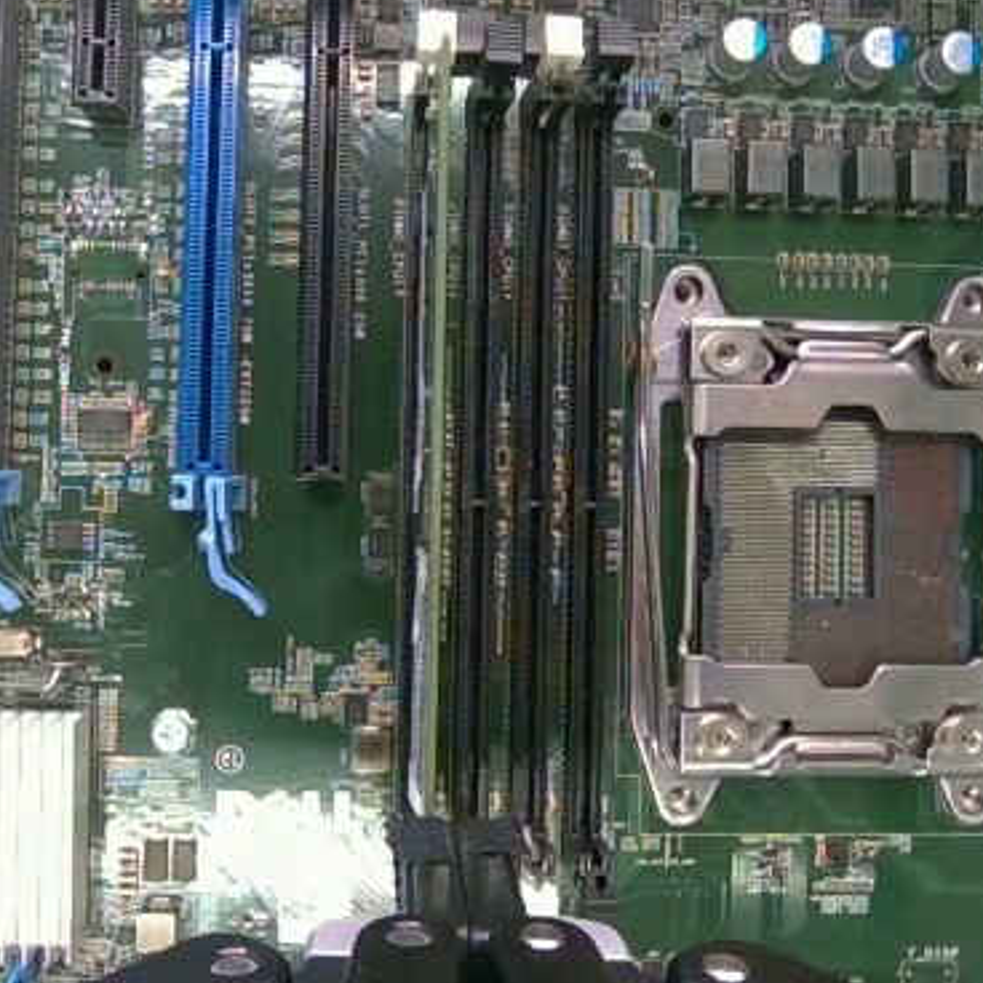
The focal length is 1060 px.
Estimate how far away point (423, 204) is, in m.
0.185
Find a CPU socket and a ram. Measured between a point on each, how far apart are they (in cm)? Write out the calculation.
CPU socket: pixel (850, 543), depth: about 19.5 cm
Ram: pixel (426, 450), depth: about 18.9 cm
Difference in the image plane: about 8.1 cm
Depth difference = 19.5 - 18.9 = 0.6 cm
Distance = sqrt(difference in the image plane^2 + depth difference^2) = sqrt(8.1^2 + 0.6^2) = 8.1 cm
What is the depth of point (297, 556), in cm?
19.2
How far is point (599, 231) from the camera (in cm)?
19.4
